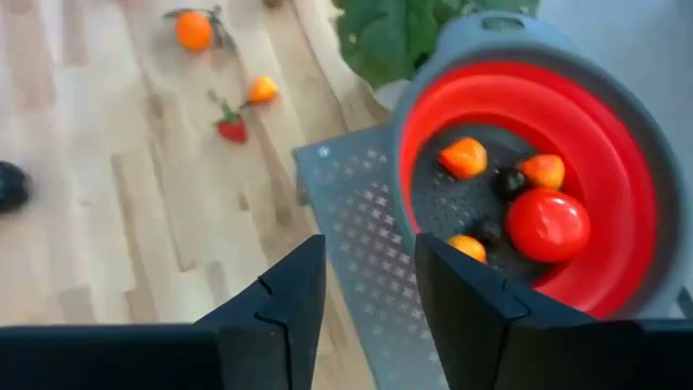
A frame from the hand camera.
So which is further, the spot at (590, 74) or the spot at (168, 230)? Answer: spot at (168, 230)
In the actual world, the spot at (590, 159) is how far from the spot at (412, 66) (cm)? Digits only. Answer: 15.4
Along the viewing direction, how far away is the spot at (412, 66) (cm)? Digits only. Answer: 28.4
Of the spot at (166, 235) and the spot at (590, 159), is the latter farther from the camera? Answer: no
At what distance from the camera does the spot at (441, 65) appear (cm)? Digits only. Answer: 22.3
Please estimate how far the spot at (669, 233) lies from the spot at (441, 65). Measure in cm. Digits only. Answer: 18.1
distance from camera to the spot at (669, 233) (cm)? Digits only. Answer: 22.3
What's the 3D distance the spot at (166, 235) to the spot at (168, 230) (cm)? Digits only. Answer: 0.6
